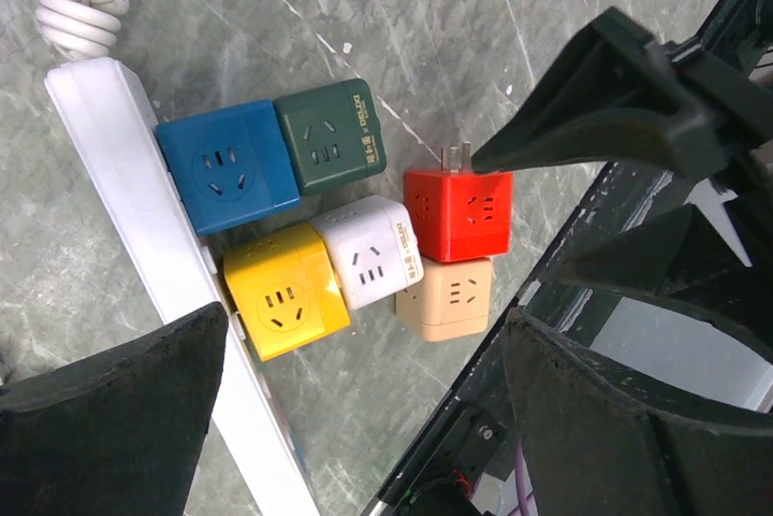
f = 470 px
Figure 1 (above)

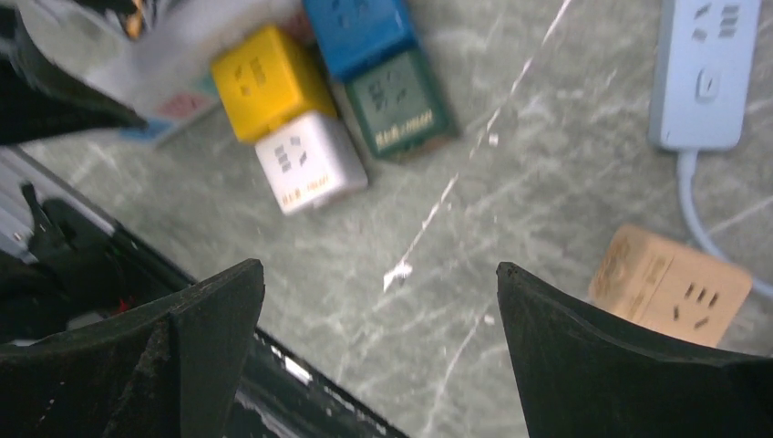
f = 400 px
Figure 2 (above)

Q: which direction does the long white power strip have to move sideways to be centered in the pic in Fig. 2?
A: left
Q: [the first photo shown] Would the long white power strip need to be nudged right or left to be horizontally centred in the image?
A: right
